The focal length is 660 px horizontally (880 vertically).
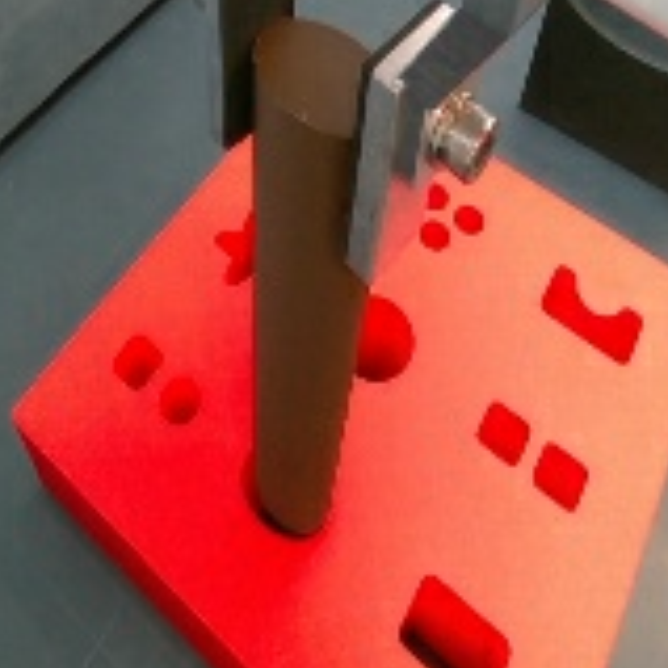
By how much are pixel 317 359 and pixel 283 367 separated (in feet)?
0.038

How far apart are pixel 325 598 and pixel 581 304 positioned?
0.528 feet

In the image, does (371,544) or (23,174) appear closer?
(371,544)

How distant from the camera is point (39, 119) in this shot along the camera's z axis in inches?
16.18

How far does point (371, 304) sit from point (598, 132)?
206mm

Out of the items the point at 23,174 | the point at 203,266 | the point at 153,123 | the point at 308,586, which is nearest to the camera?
the point at 308,586

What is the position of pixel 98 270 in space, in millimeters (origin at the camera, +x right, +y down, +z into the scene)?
(-133, -27, 361)

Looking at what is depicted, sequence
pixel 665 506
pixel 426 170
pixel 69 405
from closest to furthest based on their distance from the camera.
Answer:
1. pixel 426 170
2. pixel 69 405
3. pixel 665 506

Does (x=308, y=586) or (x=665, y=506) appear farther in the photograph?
(x=665, y=506)

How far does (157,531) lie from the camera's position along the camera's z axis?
0.248 meters

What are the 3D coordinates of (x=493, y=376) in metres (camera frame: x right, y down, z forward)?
(0.068, 0.013, 0.292)

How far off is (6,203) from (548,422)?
313 millimetres

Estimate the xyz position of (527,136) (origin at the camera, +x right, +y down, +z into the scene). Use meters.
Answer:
(0.124, -0.096, 0.436)

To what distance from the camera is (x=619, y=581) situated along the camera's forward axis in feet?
0.844

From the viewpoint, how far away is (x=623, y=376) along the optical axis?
298 mm

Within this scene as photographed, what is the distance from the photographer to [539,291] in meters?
0.314

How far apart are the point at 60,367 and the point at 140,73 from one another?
0.219 m

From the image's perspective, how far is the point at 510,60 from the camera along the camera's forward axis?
0.471 metres

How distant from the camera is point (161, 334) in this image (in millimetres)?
287

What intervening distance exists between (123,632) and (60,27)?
0.298 meters

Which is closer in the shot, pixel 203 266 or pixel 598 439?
pixel 598 439

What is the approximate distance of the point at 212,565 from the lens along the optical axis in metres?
0.245

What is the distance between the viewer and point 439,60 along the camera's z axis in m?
0.113
